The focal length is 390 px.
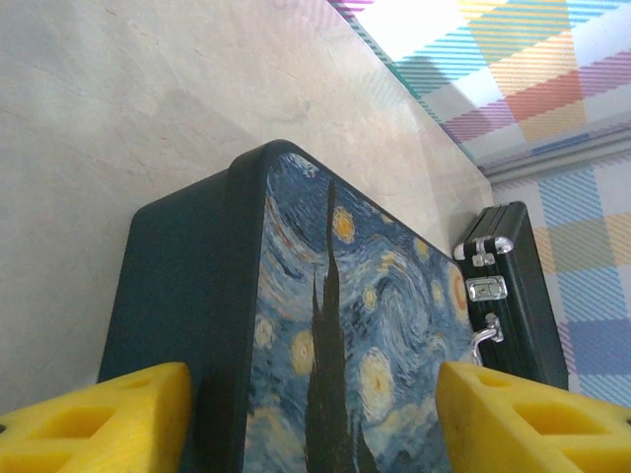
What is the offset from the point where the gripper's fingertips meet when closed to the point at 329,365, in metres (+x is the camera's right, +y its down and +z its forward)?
(0.005, 0.001, 0.018)

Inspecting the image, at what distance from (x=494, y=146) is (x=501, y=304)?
35.2 cm

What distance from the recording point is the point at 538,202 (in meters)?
0.731

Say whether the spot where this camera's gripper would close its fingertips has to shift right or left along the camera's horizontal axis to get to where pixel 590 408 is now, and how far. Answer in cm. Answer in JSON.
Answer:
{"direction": "right", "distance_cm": 4.8}

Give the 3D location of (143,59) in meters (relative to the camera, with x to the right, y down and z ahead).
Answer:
(-0.074, -0.079, 0.171)

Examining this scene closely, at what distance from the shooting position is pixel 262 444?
0.281ft

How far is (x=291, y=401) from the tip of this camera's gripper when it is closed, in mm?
8

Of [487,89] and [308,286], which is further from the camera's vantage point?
[487,89]

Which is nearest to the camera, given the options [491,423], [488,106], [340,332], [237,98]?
[491,423]

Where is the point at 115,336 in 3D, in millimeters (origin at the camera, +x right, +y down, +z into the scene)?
(-66, 34, 131)

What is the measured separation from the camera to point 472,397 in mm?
75

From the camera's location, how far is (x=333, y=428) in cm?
10.6

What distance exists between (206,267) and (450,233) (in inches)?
16.60

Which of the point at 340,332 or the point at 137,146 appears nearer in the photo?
the point at 340,332

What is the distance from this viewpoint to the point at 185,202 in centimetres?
13.0

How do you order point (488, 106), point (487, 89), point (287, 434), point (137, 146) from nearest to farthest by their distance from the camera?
point (287, 434) → point (137, 146) → point (487, 89) → point (488, 106)

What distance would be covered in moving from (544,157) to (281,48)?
639mm

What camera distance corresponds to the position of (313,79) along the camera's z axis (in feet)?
0.933

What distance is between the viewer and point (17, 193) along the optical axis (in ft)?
0.403

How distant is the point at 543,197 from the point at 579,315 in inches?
8.76

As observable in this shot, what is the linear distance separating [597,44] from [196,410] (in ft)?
1.875

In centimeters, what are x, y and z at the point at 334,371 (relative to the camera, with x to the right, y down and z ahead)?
(0.7, 3.8, 11.2)

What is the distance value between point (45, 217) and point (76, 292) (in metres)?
0.027

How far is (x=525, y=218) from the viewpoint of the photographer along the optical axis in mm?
537

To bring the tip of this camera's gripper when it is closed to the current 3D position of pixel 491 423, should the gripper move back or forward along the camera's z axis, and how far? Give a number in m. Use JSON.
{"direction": "back", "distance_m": 0.026}

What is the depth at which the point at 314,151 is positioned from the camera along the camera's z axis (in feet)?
0.874

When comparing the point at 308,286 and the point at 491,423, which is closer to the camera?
the point at 491,423
